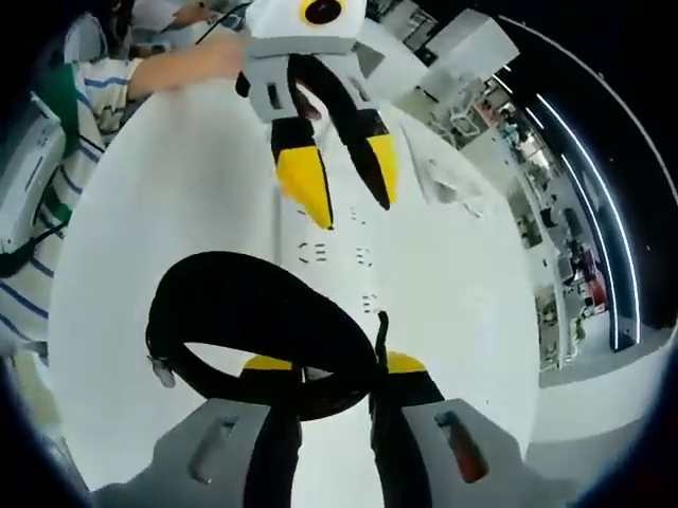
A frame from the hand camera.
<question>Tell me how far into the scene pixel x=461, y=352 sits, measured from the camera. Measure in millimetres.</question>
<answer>288 mm</answer>
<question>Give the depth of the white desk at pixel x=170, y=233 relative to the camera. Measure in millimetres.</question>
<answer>159 mm</answer>
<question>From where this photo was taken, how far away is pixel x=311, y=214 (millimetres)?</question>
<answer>127 mm</answer>
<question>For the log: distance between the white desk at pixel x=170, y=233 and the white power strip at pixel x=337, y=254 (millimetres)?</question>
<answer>169 mm</answer>
